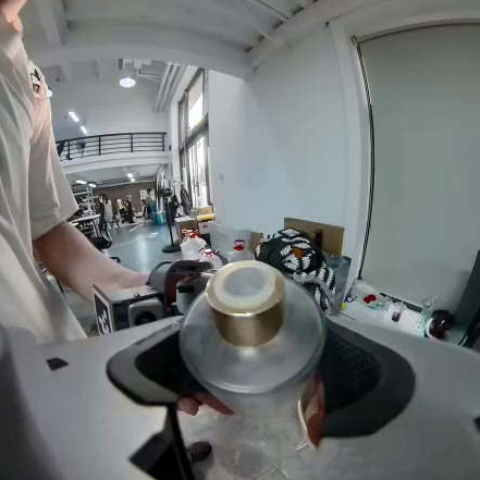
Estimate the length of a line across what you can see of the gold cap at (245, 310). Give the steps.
Physical size ≈ 4.3 cm
Edge pixels: (245, 260), (245, 346)
Apparent size = 346 - 260 = 86 px
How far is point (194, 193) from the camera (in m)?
4.646
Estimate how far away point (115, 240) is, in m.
3.761
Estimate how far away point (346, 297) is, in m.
1.241
